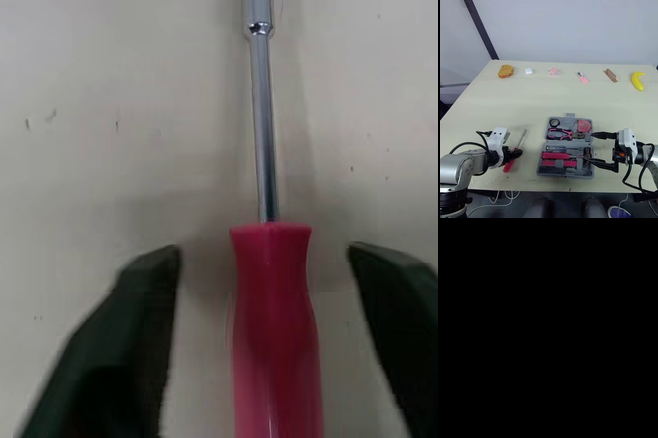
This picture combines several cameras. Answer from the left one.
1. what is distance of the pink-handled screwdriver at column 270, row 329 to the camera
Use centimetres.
Around 8.8 cm
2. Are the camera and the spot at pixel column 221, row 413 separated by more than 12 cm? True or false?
False
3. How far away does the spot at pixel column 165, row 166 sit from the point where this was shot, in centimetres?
Around 10.2 cm
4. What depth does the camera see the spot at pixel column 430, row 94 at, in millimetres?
Around 108 mm
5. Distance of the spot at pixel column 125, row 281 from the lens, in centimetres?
Around 7.7 cm
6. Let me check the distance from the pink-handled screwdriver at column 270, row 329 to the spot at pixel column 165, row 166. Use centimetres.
Around 5.2 cm
